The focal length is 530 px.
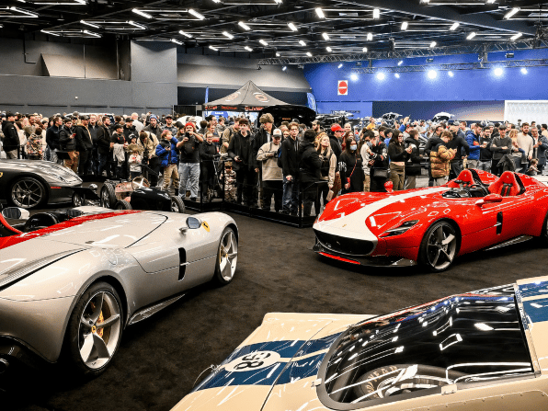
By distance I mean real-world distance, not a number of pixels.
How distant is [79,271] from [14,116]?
14940 millimetres

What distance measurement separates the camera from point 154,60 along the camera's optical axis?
97.3 ft

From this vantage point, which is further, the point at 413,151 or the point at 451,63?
the point at 451,63

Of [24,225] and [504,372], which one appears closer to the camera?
[504,372]

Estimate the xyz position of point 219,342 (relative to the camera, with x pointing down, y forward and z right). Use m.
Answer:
(1.04, 4.03, -0.41)

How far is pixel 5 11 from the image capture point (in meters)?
20.5

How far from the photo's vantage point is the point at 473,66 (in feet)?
102

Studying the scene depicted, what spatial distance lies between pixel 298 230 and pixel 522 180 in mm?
3394

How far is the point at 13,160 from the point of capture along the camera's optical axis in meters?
10.1

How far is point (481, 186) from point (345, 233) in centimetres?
207

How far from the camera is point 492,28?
73.5ft

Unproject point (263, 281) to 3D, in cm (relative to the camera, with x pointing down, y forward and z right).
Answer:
(81, 563, -11)

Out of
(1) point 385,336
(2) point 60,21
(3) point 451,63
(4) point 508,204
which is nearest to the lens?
(1) point 385,336

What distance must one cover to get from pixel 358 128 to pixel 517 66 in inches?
452

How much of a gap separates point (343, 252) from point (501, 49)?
26.8m

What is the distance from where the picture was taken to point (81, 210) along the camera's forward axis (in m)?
4.94

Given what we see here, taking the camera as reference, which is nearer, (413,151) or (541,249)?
(541,249)

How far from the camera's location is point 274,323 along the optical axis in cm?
263

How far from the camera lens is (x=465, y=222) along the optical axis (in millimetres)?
5957

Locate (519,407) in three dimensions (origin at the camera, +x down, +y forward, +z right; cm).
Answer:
(51, 132, 62)

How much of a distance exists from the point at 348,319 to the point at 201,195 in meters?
7.50

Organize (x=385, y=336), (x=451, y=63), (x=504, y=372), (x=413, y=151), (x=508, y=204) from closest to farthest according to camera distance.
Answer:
(x=504, y=372) → (x=385, y=336) → (x=508, y=204) → (x=413, y=151) → (x=451, y=63)

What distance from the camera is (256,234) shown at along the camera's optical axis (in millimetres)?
8054
